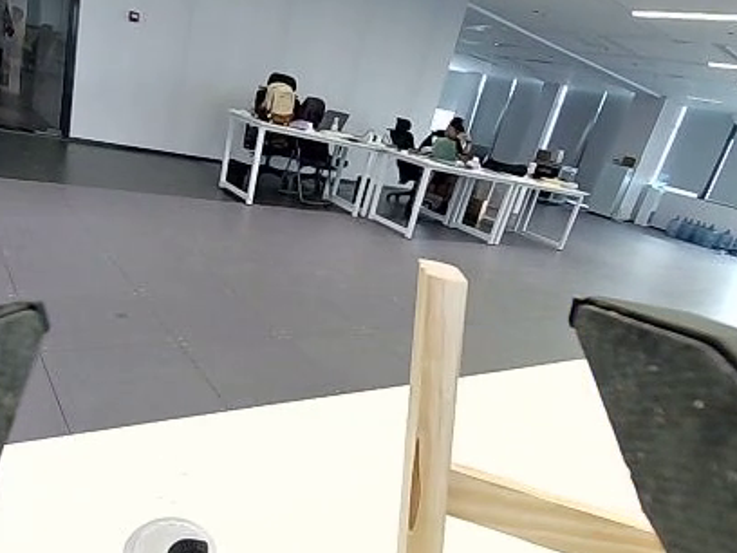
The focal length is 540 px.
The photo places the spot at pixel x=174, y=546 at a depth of 13.6in.
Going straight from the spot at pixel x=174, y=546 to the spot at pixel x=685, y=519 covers 14.0in.
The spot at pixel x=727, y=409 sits 2.4in from the camera.
